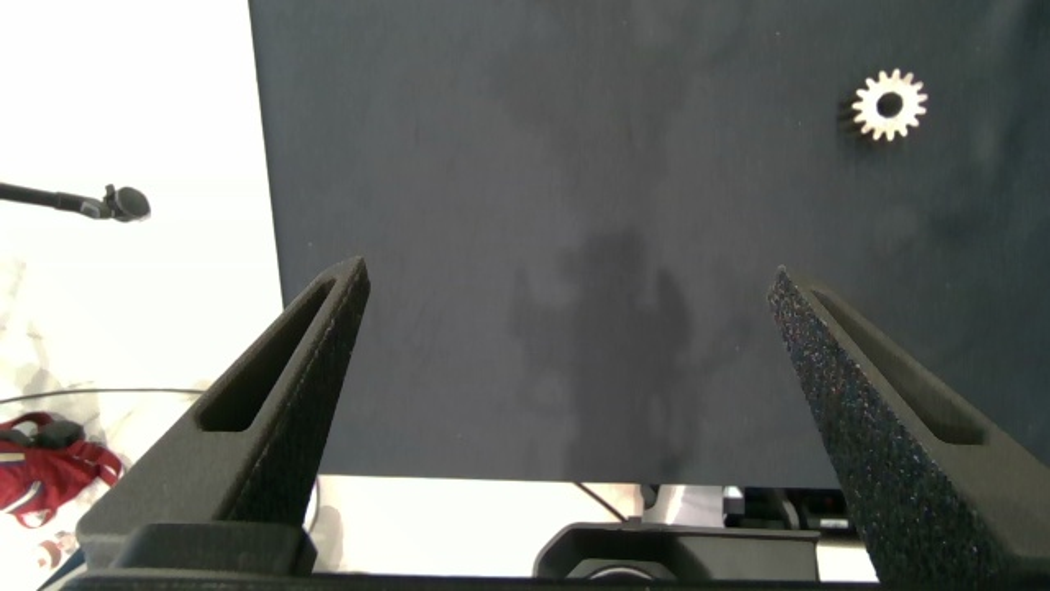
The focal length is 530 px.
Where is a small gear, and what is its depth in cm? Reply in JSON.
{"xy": [888, 107], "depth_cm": 33.8}
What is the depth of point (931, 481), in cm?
7.4
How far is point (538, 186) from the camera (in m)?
0.395
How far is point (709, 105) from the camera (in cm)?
37.0
